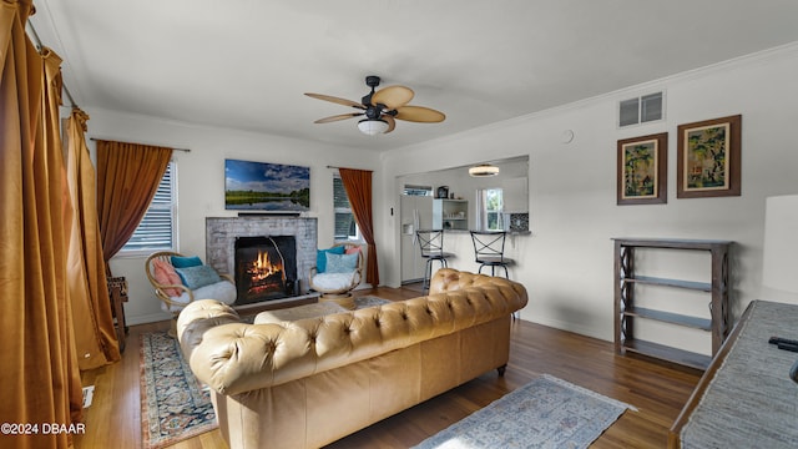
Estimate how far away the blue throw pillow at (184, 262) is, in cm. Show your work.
Opposite edges: (171, 261), (202, 261)
True size ≈ 39.9 cm
Size in the image = 202 - 171 = 31 px
Focal length ≈ 340 px
Depth = focal length × true size / size in the image = 340 × 39.9 / 31 = 437.6 cm
